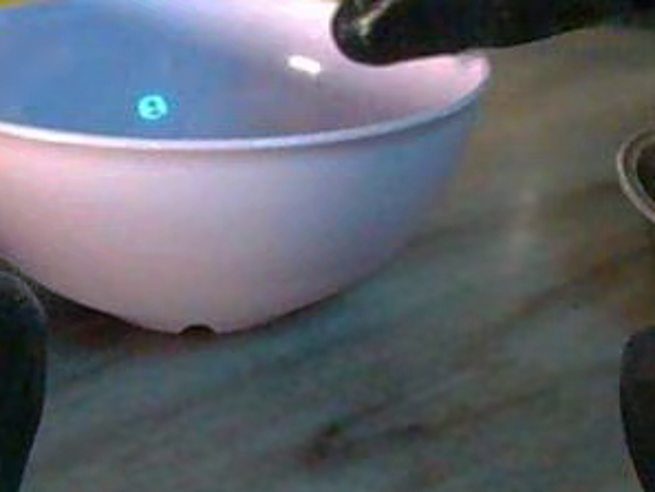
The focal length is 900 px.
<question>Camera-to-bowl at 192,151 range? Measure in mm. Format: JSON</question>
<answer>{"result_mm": 156}</answer>
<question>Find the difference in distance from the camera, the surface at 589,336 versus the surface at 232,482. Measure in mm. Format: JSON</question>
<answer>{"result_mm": 56}</answer>
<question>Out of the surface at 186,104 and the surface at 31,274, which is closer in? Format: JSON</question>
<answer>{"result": "surface at 31,274"}</answer>
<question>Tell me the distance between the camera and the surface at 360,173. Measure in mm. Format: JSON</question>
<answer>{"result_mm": 171}</answer>
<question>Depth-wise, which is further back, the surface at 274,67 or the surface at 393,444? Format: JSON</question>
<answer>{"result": "surface at 274,67"}</answer>
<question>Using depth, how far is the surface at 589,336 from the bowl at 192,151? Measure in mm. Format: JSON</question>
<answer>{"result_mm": 125}</answer>
